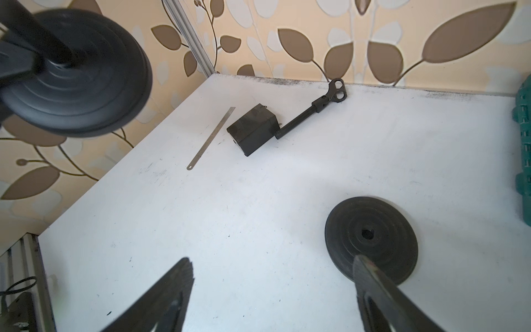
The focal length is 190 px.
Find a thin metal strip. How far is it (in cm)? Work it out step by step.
Pixel: (229, 112)
Edges: (188, 170), (233, 106)
Size in the image = sqrt((233 - 188)^2 + (170 - 106)^2) = 78 px
True size: about 21.9 cm
Depth = focal length * true size / size in the image = 190 * 21.9 / 78 = 53.3 cm
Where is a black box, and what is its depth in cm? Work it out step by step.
Pixel: (255, 127)
Edges: (236, 142), (273, 114)
Size in the image = sqrt((273 - 236)^2 + (142 - 114)^2) = 46 px
True size: about 9.9 cm
Depth = focal length * true size / size in the image = 190 * 9.9 / 46 = 40.9 cm
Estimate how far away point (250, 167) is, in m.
0.402
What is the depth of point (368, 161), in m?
0.324
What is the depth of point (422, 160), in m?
0.296
